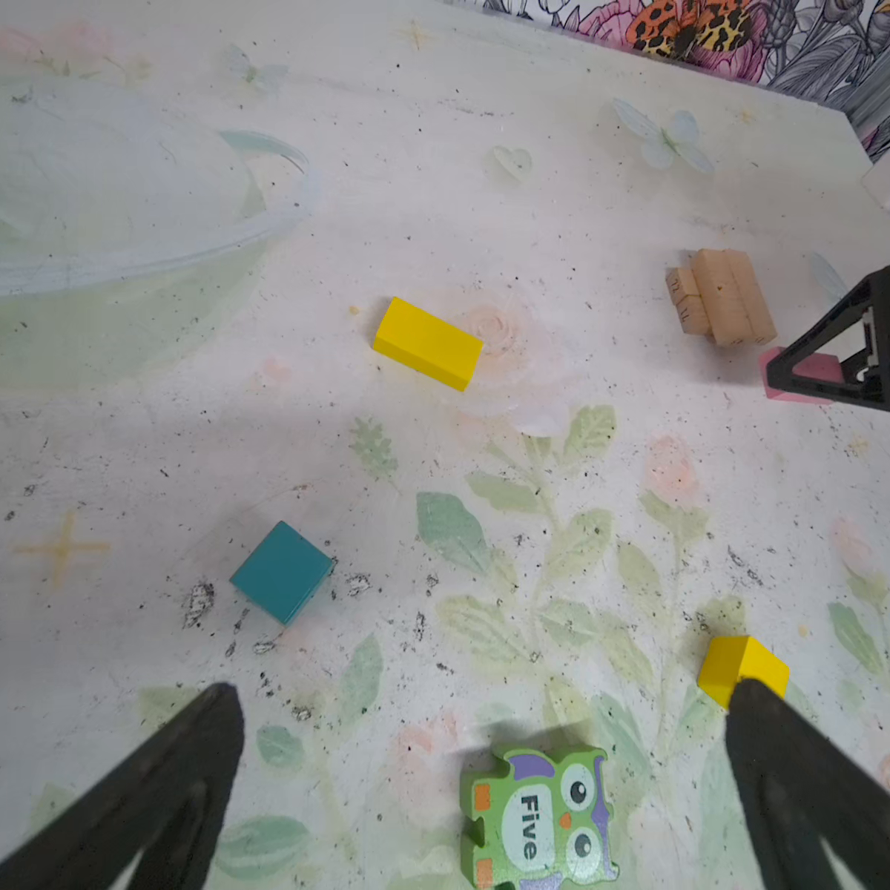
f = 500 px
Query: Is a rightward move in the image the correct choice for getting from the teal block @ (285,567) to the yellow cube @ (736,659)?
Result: yes
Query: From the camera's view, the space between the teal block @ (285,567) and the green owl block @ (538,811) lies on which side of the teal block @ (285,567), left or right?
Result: right
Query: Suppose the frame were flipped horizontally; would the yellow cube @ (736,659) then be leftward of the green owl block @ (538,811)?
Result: yes
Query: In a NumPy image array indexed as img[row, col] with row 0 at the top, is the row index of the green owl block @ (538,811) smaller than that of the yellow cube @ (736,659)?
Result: no
